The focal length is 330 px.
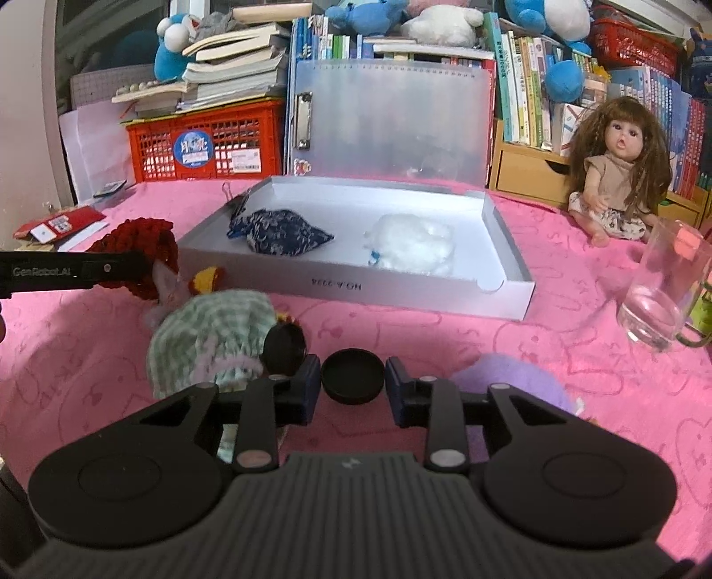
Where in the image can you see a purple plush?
(512, 379)

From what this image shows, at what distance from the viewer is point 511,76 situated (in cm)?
45.8

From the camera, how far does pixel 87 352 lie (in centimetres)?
19.3

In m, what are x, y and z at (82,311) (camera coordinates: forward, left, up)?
(0.233, 0.251, -0.026)

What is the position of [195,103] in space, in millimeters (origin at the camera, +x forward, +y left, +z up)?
(498, 289, 330)

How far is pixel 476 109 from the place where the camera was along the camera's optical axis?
449 mm

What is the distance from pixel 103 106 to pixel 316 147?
0.49 metres

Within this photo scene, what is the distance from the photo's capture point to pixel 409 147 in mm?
501

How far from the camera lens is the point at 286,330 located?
169 mm

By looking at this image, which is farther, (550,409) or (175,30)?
(175,30)

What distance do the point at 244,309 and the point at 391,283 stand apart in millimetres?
108

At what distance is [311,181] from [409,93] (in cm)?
22.2

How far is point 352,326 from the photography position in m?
0.23

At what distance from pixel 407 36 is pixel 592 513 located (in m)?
0.66

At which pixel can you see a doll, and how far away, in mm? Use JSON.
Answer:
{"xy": [618, 178], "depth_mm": 364}

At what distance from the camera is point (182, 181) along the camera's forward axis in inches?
22.96

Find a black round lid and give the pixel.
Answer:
(353, 376)

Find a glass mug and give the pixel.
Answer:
(663,289)

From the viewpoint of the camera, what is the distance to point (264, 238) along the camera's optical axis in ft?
0.95

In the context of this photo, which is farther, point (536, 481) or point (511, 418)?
point (511, 418)

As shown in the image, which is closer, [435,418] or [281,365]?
[435,418]
